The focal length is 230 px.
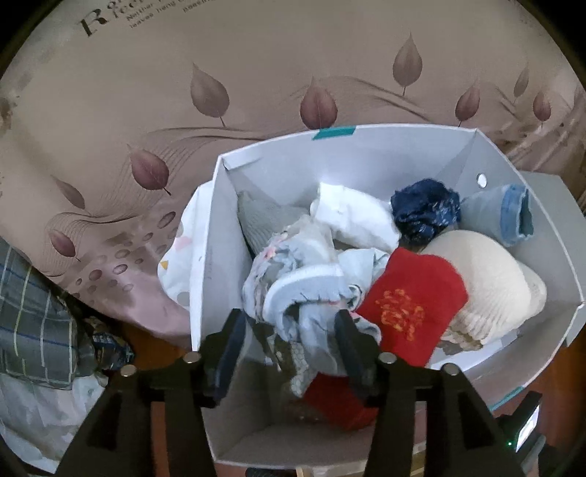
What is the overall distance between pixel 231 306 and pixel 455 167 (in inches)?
11.50

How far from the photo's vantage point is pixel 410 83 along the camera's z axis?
9.28 inches

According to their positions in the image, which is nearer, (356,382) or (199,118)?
(356,382)

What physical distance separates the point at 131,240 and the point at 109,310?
238mm

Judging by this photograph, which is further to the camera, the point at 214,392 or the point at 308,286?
the point at 308,286

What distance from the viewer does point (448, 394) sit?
0.050 m

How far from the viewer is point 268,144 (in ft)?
0.592

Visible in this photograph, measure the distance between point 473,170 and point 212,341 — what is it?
31.0 centimetres

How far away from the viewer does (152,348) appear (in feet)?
2.267

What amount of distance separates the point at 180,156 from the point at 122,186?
114 millimetres

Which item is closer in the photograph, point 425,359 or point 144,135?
point 425,359

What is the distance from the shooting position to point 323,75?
0.762ft

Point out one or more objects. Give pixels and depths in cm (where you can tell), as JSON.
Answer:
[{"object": "white roll", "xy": [355, 217], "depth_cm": 19.9}, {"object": "red cloth", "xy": [413, 304], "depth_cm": 11.2}, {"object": "cream knit", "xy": [490, 279]}, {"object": "white cardboard box", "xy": [219, 257], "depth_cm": 15.2}, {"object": "leaf-print sheet", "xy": [147, 110], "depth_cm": 22.1}]

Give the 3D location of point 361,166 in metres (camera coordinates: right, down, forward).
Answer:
(0.072, -0.087, 0.208)

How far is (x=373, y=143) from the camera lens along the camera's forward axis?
186 mm

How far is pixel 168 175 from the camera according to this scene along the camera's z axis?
0.329 metres

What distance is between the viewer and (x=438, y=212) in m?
0.174

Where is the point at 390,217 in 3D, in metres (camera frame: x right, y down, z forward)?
(0.097, -0.034, 0.199)
